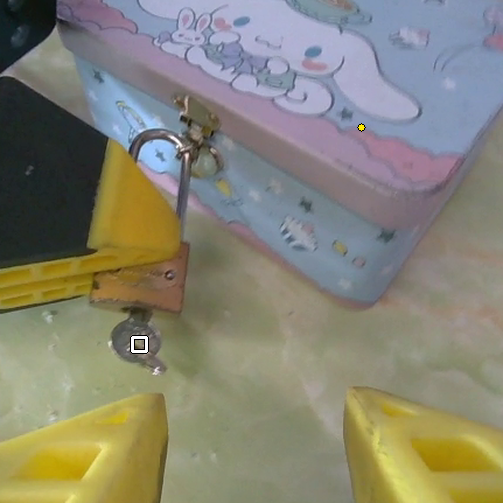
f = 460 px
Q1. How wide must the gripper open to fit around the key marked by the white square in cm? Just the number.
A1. 1.5

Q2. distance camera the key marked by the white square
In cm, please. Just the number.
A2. 14.5

